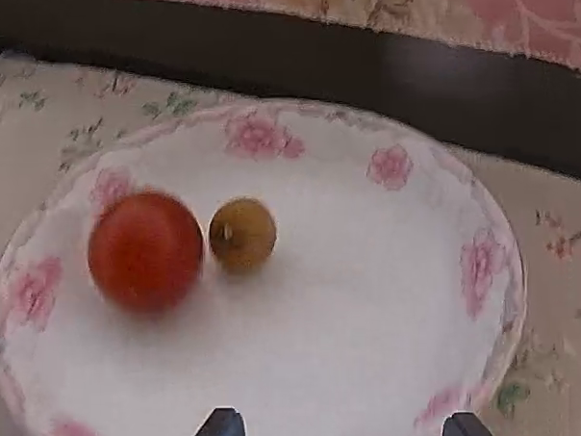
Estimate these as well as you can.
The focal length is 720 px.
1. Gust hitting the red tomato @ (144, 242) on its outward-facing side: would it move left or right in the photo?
Right.
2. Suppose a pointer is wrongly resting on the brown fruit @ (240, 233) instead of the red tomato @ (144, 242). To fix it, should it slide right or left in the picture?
Left.
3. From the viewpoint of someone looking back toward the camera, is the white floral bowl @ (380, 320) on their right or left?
Left.
